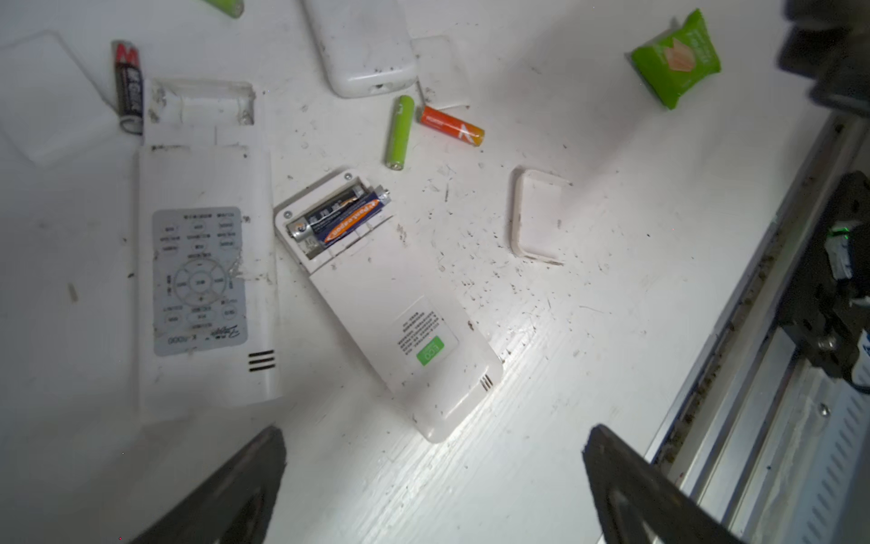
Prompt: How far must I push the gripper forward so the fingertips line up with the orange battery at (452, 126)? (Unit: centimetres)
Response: Roughly 14.7 cm.

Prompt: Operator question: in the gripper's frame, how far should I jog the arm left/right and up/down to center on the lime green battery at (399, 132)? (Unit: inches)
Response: Go 0.7 in left and 2.8 in up.

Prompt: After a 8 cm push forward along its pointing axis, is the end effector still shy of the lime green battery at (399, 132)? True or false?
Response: true

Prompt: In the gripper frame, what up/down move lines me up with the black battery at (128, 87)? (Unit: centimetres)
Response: The gripper should go 9.3 cm up.

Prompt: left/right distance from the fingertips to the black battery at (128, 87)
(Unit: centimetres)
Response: That's 14.9 cm left.

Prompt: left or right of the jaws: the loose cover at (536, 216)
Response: Should be right.

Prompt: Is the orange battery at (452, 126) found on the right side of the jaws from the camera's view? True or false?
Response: true

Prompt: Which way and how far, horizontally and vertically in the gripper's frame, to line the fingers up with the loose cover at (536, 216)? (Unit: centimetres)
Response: Move the gripper 7.2 cm right and 2.3 cm up.

